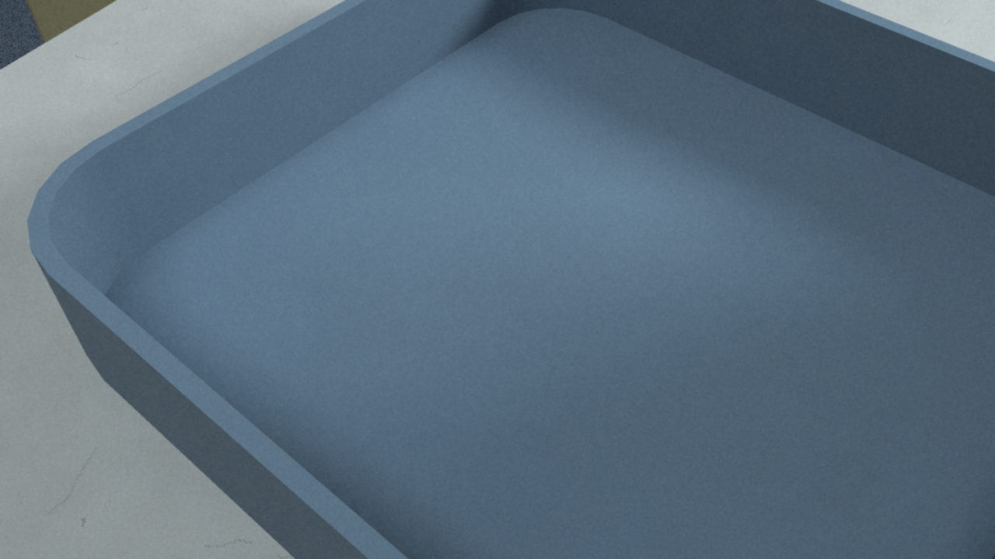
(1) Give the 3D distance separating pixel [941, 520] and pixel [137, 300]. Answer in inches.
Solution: 11.1
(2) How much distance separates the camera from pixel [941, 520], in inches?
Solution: 11.3
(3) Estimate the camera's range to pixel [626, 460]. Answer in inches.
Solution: 11.9
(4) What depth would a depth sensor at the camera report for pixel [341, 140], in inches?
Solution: 16.0
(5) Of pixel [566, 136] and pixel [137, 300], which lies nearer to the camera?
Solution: pixel [137, 300]
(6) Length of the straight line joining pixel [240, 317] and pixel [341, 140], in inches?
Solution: 4.0
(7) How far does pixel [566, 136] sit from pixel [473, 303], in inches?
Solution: 4.1
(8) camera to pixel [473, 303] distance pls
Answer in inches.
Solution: 13.6
